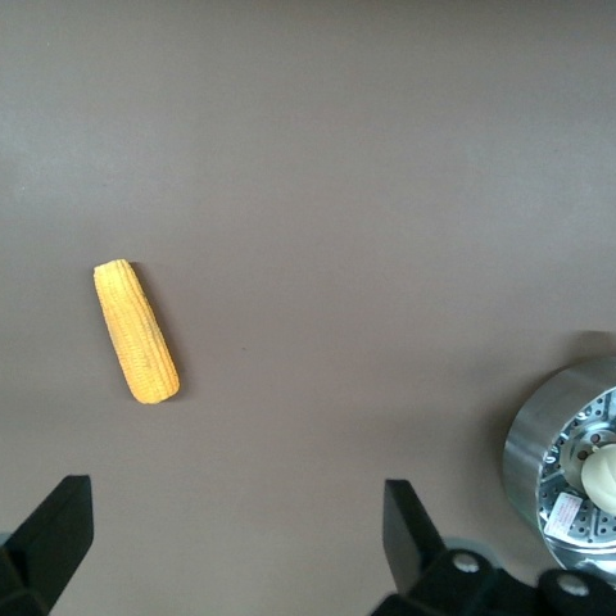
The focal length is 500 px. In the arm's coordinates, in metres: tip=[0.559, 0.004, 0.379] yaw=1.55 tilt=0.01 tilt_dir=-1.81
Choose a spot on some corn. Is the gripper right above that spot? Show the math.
Corn: pixel (141, 352)
Spot straight below the gripper: (266, 325)
Error right in the image ≈ -0.125 m
Error up in the image ≈ -0.020 m
Image right, in the arm's axes = (cos(yaw), sin(yaw)) = (cos(1.55), sin(1.55)) = (0.021, 1.000)
Image up, in the arm's axes = (-sin(yaw), cos(yaw)) = (-1.000, 0.021)
Move = error right × image right + error up × image up = -0.125 × (0.021, 1.000) + (-0.020) × (-1.000, 0.021) = (0.017, -0.125) m
Target = tip + move = (0.559, 0.004) + (0.017, -0.125) = (0.576, -0.121) m
Length of the move = √(0.017² + (-0.125)²) = 0.126 m
Lined up (within 0.02 m)? 0.126 ≥ 0.02, so no
